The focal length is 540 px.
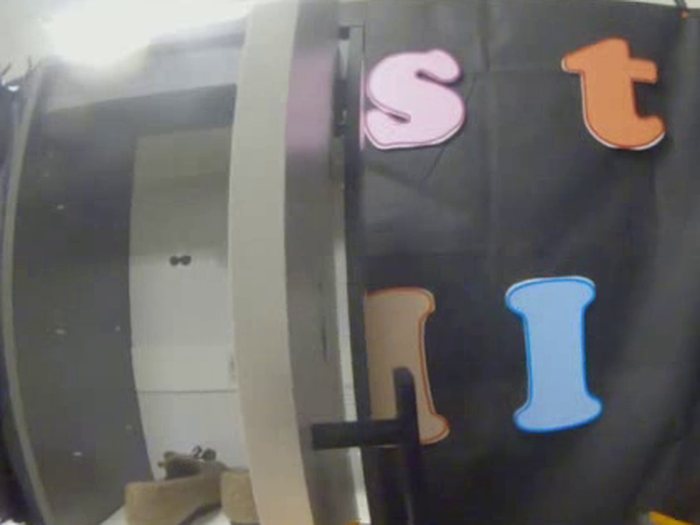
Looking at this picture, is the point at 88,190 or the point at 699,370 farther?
the point at 699,370

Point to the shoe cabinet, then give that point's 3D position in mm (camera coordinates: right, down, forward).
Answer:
(83, 312), at (-352, 62, 641)

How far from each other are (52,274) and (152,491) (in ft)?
0.975

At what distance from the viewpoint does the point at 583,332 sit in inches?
37.46

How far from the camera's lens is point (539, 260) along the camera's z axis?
3.246 ft

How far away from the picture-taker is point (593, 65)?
988mm

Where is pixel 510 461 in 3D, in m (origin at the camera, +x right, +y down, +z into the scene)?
(0.303, 0.452, 0.967)

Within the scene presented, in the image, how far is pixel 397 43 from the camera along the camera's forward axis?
1145 mm

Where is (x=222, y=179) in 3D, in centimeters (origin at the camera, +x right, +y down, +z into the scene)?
(-20.7, -15.0, 83.5)

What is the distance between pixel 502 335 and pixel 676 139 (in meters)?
0.586

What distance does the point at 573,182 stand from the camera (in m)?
0.980

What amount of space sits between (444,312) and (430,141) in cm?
40.6

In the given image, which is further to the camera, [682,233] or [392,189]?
[392,189]

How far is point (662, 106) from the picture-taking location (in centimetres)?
95.0

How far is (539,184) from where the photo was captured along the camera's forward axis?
39.39 inches

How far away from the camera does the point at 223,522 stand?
0.576 meters

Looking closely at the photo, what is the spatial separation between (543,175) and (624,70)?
0.331 meters

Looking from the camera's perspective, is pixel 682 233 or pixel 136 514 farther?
pixel 682 233
